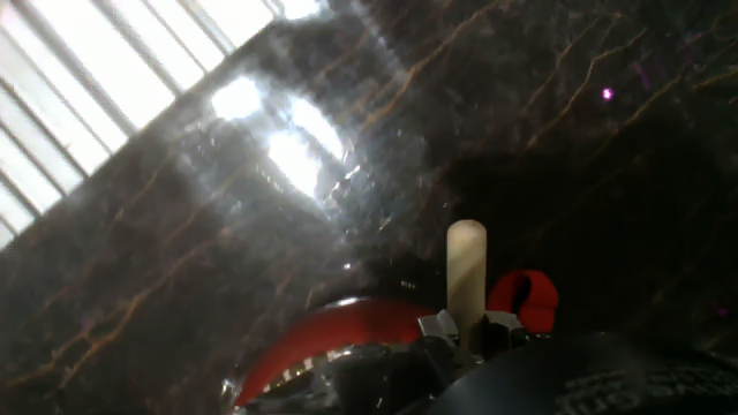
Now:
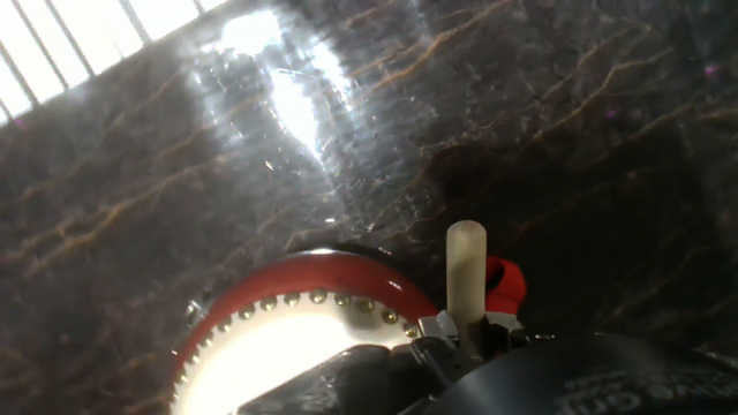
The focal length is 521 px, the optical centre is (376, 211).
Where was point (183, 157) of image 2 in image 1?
[189, 237]
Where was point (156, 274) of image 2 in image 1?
[185, 359]
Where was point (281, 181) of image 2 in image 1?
[289, 240]
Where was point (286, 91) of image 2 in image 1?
[275, 152]
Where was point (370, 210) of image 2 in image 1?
[383, 249]
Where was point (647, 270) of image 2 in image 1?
[675, 251]
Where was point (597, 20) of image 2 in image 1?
[566, 18]
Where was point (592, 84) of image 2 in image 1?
[575, 79]
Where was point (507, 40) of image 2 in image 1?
[481, 56]
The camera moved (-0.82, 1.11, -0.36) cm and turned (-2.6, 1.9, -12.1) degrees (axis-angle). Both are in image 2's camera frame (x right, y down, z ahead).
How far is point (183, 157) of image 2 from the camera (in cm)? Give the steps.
In image 1: (189, 237)
Lens distortion: small
Corrected for the turn = (189, 237) rotated by (2.6, -1.9, 12.1) degrees = (170, 172)
Shift in y = 172 − 157 = 15 px
Pixels from centre = 172 − 211 = -39 px
Depth = (focal length × move down − pixels from centre × move ahead) / shift = (521 × 1.11 − (-39) × (-0.36)) / 15 = (578.31 − 14.04) / 15 = 564.27 / 15 = 37.6 cm
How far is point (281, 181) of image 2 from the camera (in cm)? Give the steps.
In image 1: (289, 240)
Lens distortion: small
Corrected for the turn = (289, 240) rotated by (2.6, -1.9, 12.1) degrees = (270, 196)
Shift in y = 196 − 181 = 15 px
Pixels from centre = 196 − 211 = -15 px
Depth = (focal length × move down − pixels from centre × move ahead) / shift = (521 × 1.11 − (-15) × (-0.36)) / 15 = (578.31 − 5.4) / 15 = 572.91 / 15 = 38.2 cm
